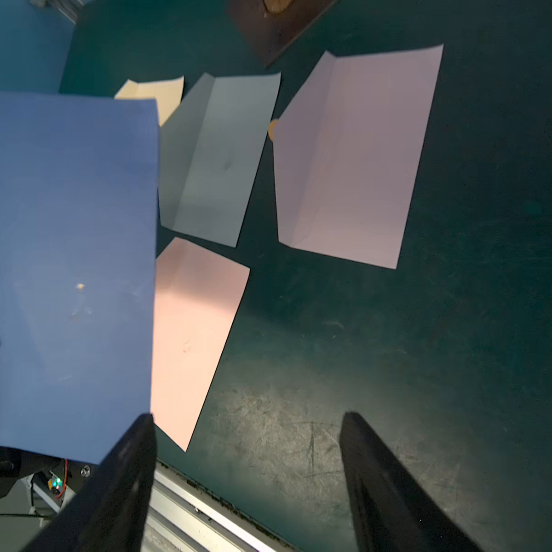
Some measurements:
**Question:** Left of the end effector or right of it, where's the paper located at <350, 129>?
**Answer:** right

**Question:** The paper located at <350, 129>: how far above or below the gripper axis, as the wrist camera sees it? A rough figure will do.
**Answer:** 53 mm up

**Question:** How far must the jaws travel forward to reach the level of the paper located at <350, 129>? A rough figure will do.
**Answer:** 310 mm

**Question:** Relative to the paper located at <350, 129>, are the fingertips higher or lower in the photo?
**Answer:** lower

